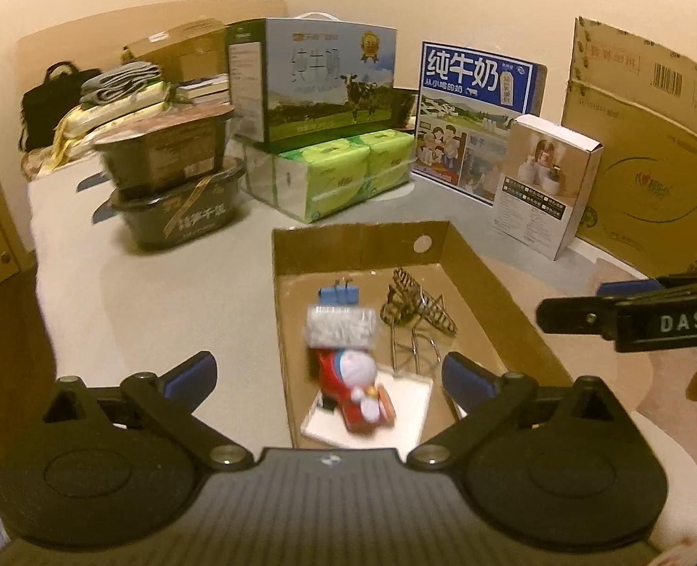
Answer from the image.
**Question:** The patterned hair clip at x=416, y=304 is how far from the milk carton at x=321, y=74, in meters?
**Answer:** 0.354 m

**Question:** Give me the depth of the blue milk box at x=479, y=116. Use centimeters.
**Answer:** 52.7 cm

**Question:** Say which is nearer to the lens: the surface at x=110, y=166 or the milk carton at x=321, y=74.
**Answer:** the surface at x=110, y=166

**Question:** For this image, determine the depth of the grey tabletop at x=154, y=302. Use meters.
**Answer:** 0.350 m

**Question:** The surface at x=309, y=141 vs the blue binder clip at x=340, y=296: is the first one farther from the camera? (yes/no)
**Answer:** yes

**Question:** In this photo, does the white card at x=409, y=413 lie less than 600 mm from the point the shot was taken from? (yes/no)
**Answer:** yes

